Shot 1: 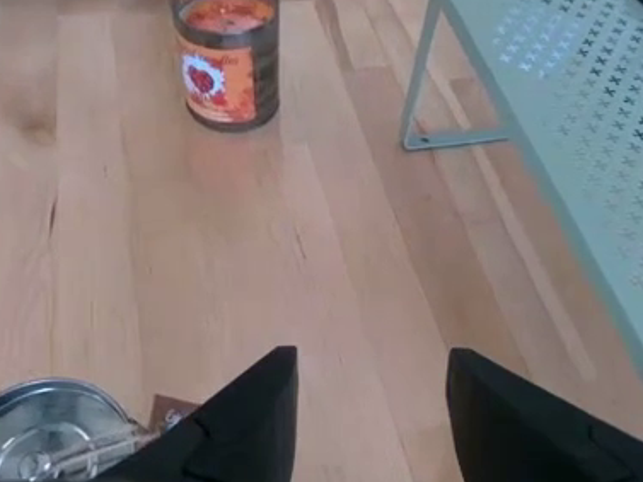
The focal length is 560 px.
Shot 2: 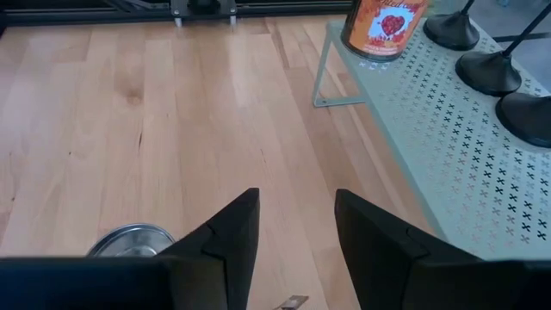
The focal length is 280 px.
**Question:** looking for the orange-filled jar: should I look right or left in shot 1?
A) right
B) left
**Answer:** B

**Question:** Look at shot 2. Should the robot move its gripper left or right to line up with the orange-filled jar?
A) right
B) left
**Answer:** A

